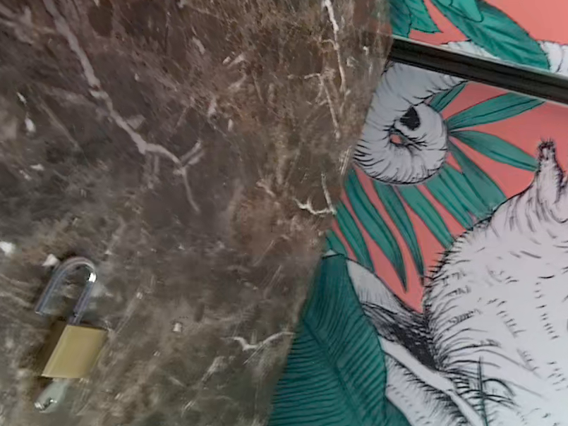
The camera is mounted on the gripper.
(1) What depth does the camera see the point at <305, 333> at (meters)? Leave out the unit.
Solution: 0.789
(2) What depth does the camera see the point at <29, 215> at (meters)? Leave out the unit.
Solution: 0.263
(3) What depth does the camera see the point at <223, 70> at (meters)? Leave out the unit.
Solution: 0.367
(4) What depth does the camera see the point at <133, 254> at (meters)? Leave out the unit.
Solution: 0.340
